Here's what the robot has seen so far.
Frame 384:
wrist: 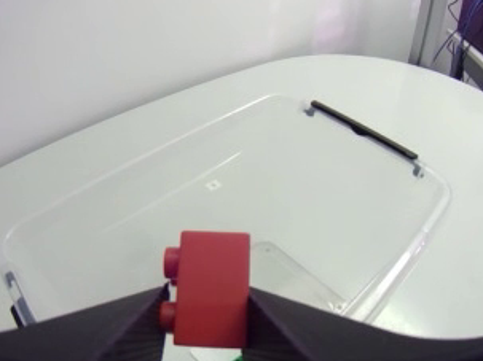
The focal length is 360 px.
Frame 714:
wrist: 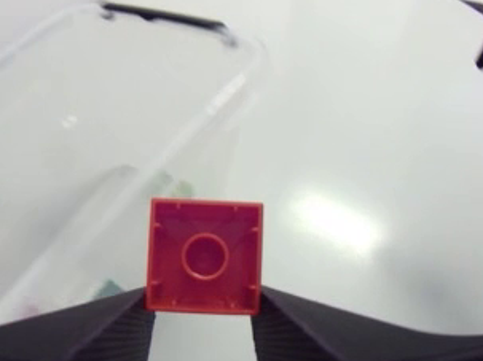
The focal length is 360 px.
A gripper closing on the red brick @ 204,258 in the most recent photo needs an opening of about 1.3 inches.
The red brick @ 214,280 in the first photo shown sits 4.0 inches from the camera.
